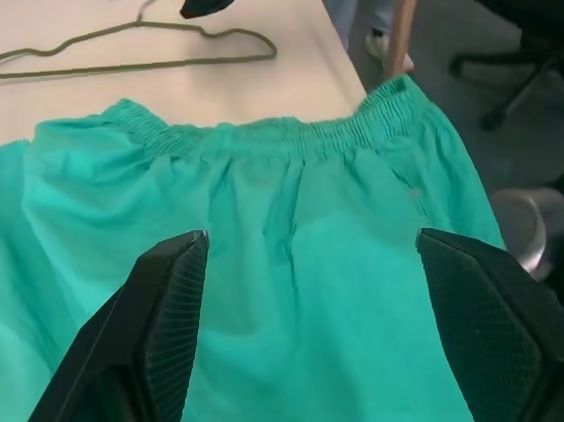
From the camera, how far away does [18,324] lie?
17.5cm

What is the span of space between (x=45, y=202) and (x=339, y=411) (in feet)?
0.572

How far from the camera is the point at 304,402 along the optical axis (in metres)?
0.159

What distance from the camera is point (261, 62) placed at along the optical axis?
340 mm

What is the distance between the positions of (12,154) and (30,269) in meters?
0.092

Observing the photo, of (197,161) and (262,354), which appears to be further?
(197,161)

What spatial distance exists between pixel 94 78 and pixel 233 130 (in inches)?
7.12

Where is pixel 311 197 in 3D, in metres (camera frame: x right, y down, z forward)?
(0.016, -0.007, 0.214)

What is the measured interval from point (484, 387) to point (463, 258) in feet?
0.081

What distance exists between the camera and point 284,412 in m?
0.156

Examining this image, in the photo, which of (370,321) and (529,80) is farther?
(529,80)

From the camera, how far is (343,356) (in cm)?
17.5

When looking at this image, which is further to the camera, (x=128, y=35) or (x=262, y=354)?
(x=128, y=35)

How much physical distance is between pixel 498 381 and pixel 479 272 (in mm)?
19

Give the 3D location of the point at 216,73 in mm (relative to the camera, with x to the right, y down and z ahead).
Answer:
(-55, -117, 337)

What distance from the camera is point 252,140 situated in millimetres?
249

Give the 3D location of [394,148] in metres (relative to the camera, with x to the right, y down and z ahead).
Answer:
(0.067, -0.037, 0.238)

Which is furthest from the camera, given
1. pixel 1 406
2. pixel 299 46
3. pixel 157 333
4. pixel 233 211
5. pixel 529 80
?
pixel 529 80

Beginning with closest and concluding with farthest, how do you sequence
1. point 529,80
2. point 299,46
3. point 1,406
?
point 1,406 → point 299,46 → point 529,80

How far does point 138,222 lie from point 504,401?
0.620 ft

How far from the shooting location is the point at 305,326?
18.5 cm

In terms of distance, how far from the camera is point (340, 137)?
0.248 metres

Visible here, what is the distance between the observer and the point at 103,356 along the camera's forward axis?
0.061 m
